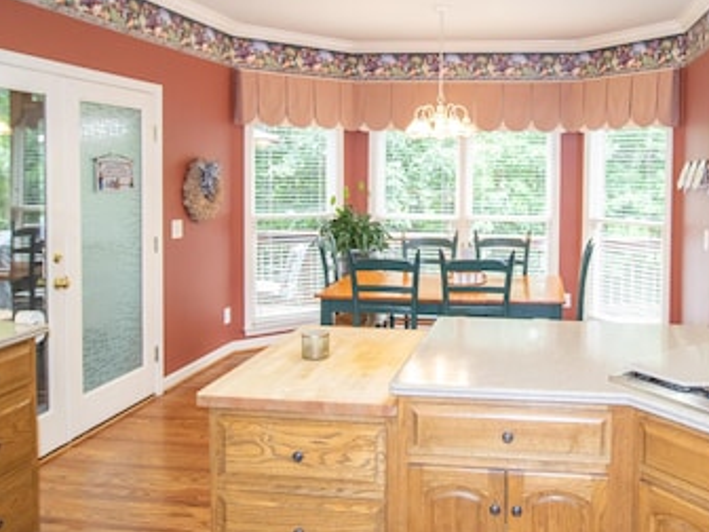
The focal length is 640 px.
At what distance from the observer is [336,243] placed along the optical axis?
4.99m

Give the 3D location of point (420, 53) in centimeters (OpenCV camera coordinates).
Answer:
(59, -185, 541)

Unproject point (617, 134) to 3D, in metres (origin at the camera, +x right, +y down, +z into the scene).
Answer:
(2.17, -1.09, 4.93)

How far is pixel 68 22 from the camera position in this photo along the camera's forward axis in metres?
3.68

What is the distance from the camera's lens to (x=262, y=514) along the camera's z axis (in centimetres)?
203

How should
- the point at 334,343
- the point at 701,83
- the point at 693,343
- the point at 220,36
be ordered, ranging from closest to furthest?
1. the point at 693,343
2. the point at 334,343
3. the point at 701,83
4. the point at 220,36

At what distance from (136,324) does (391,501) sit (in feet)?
9.52

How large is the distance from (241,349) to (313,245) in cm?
102

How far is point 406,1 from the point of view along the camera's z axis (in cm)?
411

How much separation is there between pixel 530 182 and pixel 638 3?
6.19 ft

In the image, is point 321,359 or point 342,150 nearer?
point 321,359

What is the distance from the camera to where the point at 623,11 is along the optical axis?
4.04 meters

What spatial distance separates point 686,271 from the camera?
167 inches

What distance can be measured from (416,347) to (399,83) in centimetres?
365

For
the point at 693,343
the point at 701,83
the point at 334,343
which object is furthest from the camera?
the point at 701,83

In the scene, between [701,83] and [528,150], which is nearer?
[701,83]

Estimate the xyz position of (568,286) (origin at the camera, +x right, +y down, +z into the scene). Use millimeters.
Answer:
(1886, 178, 5405)

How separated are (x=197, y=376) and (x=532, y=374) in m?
3.57

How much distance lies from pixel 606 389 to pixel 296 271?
4153 millimetres

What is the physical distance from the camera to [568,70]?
5045 millimetres

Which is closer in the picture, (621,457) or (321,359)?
(621,457)

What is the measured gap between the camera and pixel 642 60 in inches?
178

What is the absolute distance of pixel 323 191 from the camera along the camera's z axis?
18.6ft
